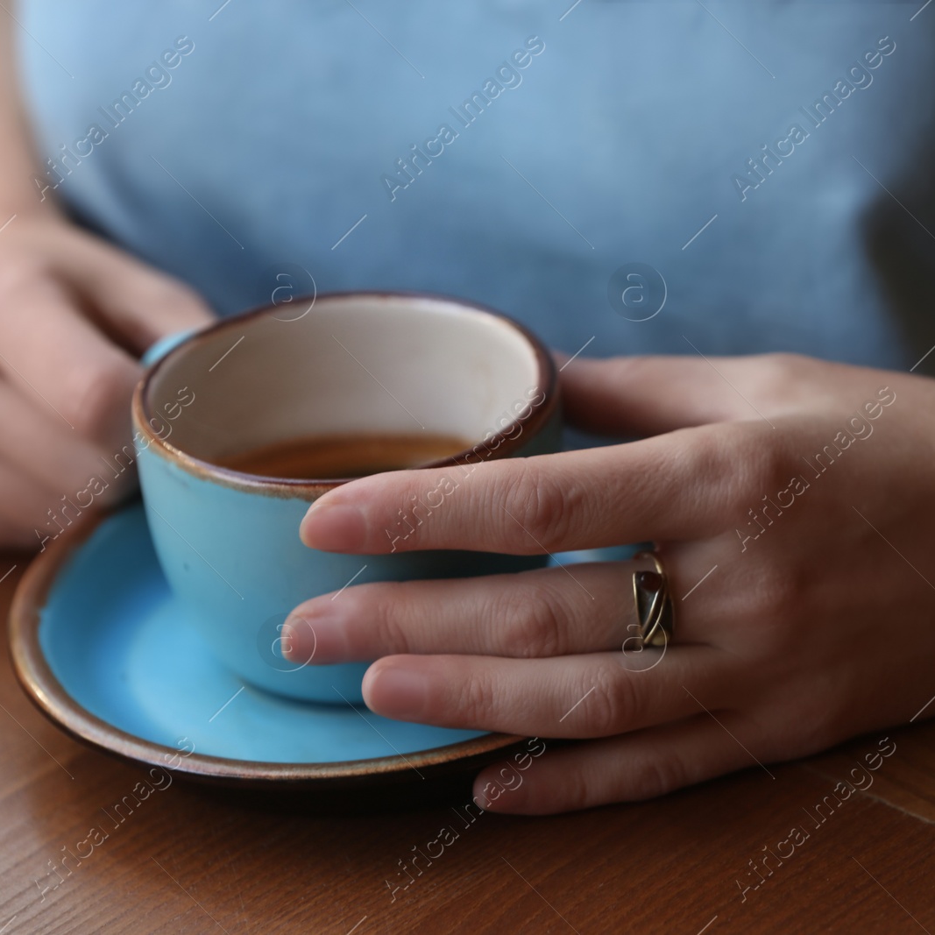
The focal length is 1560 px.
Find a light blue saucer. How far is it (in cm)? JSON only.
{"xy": [192, 697], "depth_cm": 33.6}
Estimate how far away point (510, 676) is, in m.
0.301
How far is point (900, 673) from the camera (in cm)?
32.3
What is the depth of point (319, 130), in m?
0.462
